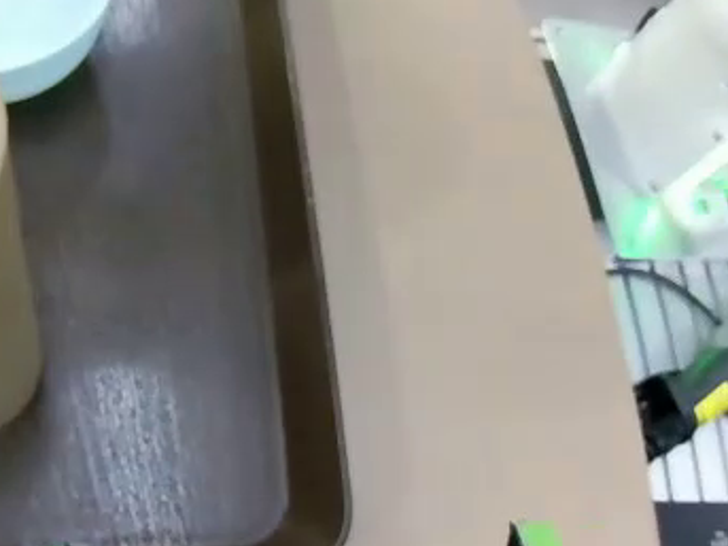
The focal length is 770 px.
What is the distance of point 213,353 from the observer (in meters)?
0.315

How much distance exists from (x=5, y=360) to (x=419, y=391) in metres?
0.179

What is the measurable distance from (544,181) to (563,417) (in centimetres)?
12.8

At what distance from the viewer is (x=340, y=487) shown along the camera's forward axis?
28.2 centimetres

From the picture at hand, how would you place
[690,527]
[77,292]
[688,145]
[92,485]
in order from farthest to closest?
[688,145]
[690,527]
[77,292]
[92,485]

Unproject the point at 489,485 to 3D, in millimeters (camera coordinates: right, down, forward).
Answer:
(56, 91, 326)

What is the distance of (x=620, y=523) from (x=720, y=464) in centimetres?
24.7

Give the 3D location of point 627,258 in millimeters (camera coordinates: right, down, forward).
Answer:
(207, -13, 583)

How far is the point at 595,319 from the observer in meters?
0.378

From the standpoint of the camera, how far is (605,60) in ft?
2.148

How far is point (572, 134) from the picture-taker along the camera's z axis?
0.613 meters

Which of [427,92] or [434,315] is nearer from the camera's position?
[434,315]

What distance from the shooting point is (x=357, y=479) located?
0.311 m

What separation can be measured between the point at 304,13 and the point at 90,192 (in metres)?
0.167

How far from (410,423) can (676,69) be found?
0.369m

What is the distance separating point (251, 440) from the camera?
0.995 feet

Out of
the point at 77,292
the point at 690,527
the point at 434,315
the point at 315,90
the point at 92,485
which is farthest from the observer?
the point at 690,527

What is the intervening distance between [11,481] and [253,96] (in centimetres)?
21.6

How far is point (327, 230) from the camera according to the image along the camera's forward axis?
35.9 centimetres

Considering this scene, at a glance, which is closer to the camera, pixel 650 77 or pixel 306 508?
pixel 306 508

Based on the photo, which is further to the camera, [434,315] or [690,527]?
[690,527]

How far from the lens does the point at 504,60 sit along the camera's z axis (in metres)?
0.441

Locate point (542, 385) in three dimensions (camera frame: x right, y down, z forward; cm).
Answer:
(8.4, 5.1, 35.4)
